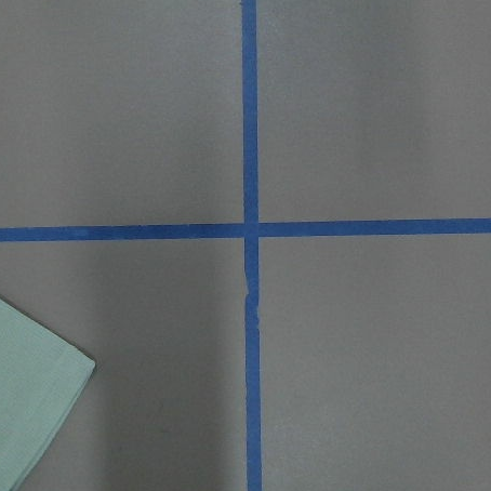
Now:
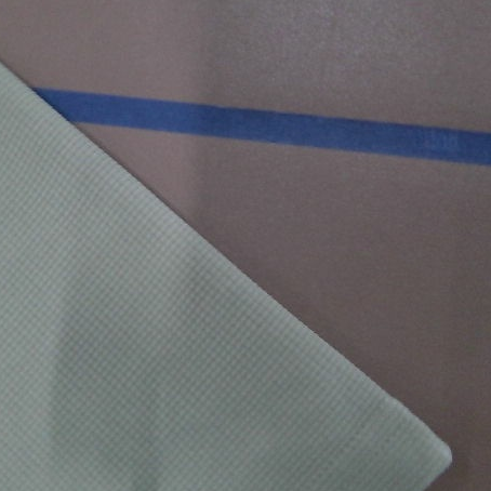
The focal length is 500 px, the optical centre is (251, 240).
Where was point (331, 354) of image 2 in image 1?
[45, 329]
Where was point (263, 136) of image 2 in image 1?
[5, 239]
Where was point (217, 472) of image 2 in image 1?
[5, 386]
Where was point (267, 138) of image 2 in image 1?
[7, 240]
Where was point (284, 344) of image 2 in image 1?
[26, 328]
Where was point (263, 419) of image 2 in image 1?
[21, 361]
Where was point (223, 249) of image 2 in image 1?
out of view
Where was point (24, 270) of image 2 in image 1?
out of view
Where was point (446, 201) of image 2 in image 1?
[84, 257]
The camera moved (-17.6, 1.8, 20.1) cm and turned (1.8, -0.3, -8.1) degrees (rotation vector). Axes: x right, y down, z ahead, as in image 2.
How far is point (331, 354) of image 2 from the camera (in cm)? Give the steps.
Match in image 1: (45, 329)
Lens distortion: small
With the camera's turn undone = (45, 329) rotated by (-1.8, 0.3, 8.1) degrees = (35, 315)
Disparity in x = 35 − 331 = -296 px
Pixels from centre = 35 − 251 = -216 px
Depth = (focal length × move right − pixels from centre × move ahead) ÷ disparity = (500 × (-17.6) − (-216) × 20.1) ÷ (-296) = (-8800 − (-4341.6)) ÷ (-296) = -4458.4 ÷ (-296) = 15.1 cm
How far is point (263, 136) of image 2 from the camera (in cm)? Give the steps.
Match in image 1: (5, 239)
Lens distortion: small
With the camera's turn undone = (5, 239) rotated by (-1.8, 0.3, 8.1) degrees = (10, 220)
Disparity in x = 10 − 263 = -253 px
Pixels from centre = 10 − 251 = -241 px
Depth = (focal length × move right − pixels from centre × move ahead) ÷ disparity = (500 × (-17.6) − (-241) × 20.1) ÷ (-253) = (-8800 − (-4844.1)) ÷ (-253) = -3955.9 ÷ (-253) = 15.6 cm
